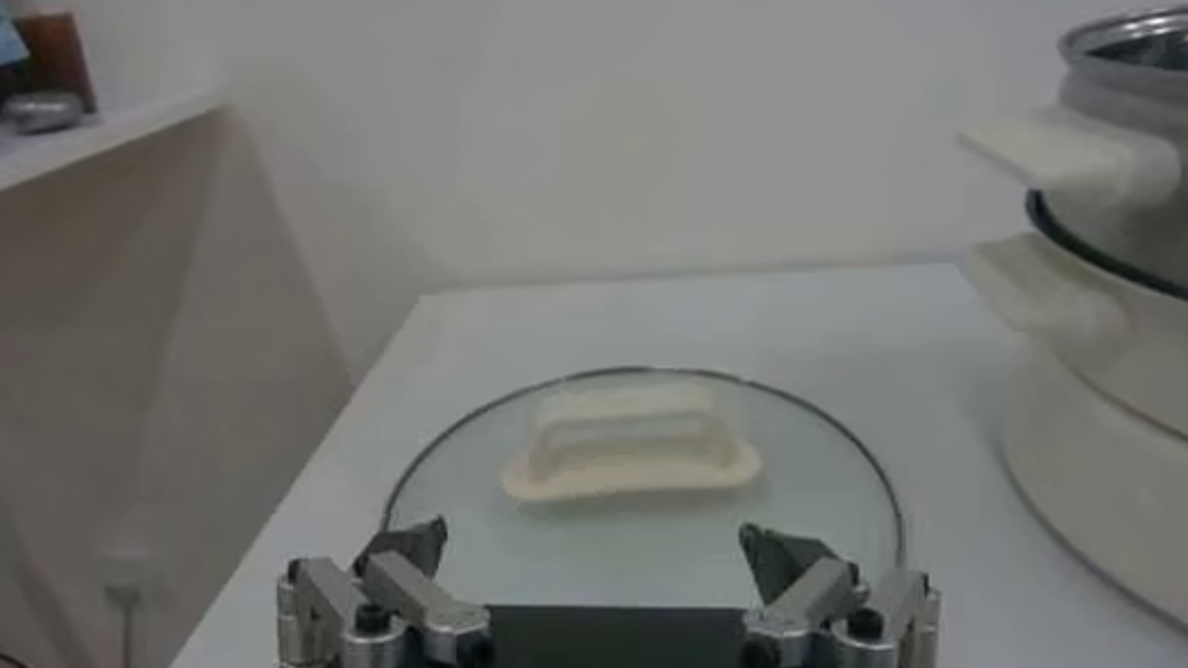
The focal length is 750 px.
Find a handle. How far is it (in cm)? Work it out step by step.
Pixel: (1102, 164)
Opposite edges: (977, 129), (1176, 188)
Apparent size = √((1176 - 977)² + (188 - 129)²) = 208 px
Actual size ≈ 7.8 cm
Distance = focal length × actual size / apparent size = 750 × 7.8 / 208 = 28.1 cm
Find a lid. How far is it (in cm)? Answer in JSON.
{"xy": [634, 548], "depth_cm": 39.8}
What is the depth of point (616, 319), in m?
0.627
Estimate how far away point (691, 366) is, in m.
0.547
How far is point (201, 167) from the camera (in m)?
0.705
